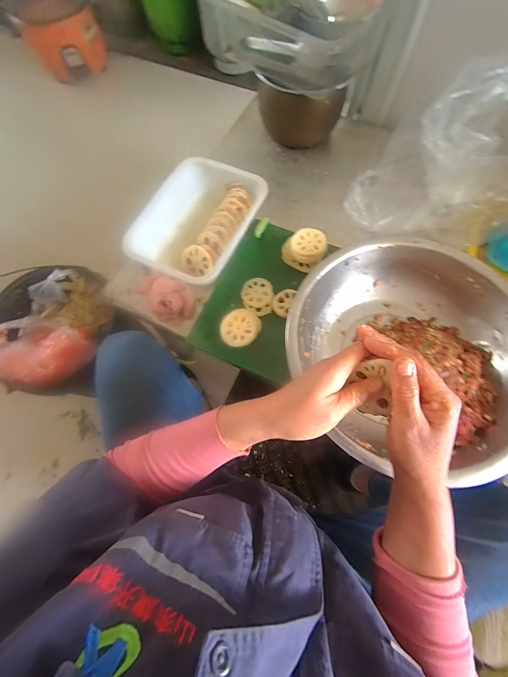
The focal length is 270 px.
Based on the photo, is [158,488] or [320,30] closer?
[158,488]

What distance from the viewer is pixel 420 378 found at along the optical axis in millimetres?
247

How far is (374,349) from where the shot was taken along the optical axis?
0.267 m

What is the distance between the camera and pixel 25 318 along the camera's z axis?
0.657 meters

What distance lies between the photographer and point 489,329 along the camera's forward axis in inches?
17.90

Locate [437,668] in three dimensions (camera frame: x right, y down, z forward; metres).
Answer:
(0.168, 0.303, 0.248)

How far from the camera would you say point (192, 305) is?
0.543 m

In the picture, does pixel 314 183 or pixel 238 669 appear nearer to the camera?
pixel 238 669

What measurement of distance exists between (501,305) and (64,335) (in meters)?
0.851

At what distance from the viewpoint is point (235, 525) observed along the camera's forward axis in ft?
0.836

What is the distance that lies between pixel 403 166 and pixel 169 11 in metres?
1.561

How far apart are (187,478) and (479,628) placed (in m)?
0.729

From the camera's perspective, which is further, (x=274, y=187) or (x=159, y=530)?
(x=274, y=187)

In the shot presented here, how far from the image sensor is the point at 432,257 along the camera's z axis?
0.465 m

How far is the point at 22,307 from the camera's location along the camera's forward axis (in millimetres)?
663

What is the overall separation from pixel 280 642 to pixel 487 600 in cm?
36.9

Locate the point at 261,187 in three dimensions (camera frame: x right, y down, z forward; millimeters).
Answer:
(16, -322, 576)

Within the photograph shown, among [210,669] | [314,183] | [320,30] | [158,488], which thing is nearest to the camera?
[210,669]

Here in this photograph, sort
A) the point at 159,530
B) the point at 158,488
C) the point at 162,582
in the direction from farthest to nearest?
the point at 158,488, the point at 159,530, the point at 162,582

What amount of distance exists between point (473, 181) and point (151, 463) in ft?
2.341

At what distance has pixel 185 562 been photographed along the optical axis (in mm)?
199

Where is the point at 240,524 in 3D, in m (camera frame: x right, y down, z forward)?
(-0.013, 0.179, 0.260)
